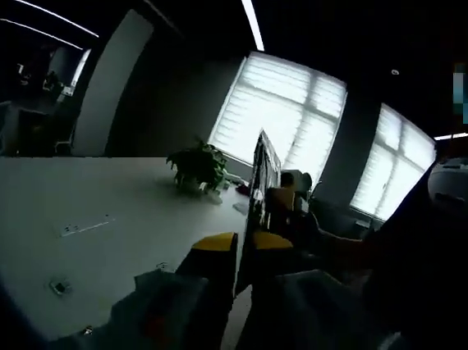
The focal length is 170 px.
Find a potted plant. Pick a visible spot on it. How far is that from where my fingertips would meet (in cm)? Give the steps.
Where the fingertips would meet: pixel (229, 220), depth ≈ 12.4 cm
Potted plant: pixel (199, 165), depth ≈ 107.9 cm
Ahead = object depth - fingertip depth = 107.9 - 12.4 = 95.5 cm
Right of the fingertips ≈ -20.6 cm
Down from the fingertips ≈ 2.2 cm
Total distance = √(ahead² + right² + down²) = √(95.5² + (-20.6)² + 2.2²) = 97.7 cm
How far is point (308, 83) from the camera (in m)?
2.36
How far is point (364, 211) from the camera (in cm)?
205.1
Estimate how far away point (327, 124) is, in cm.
228.3
